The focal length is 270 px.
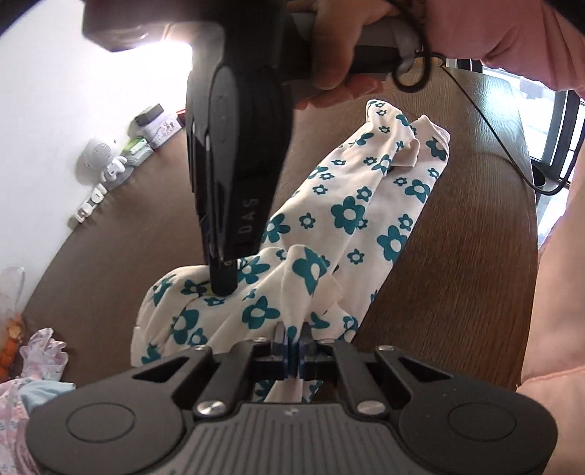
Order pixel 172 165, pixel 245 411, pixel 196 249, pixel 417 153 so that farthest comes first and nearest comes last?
pixel 172 165
pixel 196 249
pixel 417 153
pixel 245 411

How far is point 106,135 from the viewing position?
19.27 inches

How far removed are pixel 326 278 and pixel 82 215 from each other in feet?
2.00

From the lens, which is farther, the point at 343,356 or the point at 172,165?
the point at 172,165

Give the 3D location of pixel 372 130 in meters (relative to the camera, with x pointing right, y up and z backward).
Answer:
(0.081, 0.134, -0.246)

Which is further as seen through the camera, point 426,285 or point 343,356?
point 426,285

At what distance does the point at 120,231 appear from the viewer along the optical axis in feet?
1.24

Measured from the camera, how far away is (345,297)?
18.2 cm

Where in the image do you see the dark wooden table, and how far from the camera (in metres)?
[456, 274], 0.177 metres

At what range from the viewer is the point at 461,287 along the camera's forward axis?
0.557ft

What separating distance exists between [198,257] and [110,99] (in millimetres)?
550

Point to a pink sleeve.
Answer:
(548, 292)

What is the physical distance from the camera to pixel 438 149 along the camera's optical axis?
231 mm

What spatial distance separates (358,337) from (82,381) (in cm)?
31.4

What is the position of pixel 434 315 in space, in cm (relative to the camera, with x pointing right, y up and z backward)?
(9.8, -3.7, -16.7)

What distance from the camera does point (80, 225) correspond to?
1.600ft

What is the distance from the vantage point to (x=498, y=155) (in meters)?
0.23

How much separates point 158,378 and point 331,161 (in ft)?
0.76

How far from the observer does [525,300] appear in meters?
0.14
